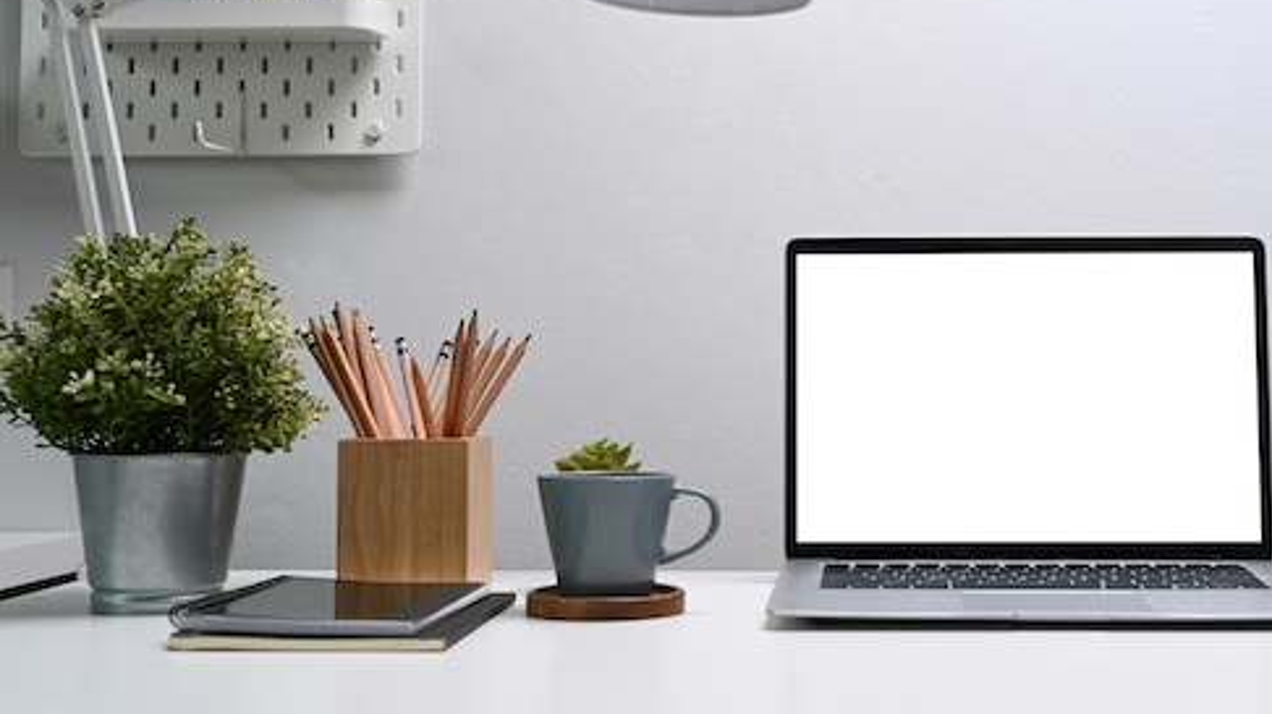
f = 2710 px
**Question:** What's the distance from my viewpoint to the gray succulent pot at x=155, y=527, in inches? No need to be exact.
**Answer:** That's 64in.

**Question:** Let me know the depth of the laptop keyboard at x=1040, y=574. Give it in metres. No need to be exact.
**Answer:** The laptop keyboard at x=1040, y=574 sits about 1.72m away.

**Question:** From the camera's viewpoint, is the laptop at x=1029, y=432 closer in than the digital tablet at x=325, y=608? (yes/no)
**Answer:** no

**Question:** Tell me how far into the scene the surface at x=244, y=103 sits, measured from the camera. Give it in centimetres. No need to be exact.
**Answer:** I'd estimate 212cm.

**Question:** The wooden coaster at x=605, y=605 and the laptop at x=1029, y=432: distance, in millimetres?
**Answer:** About 339mm apart.

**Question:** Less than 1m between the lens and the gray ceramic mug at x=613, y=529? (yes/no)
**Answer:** no

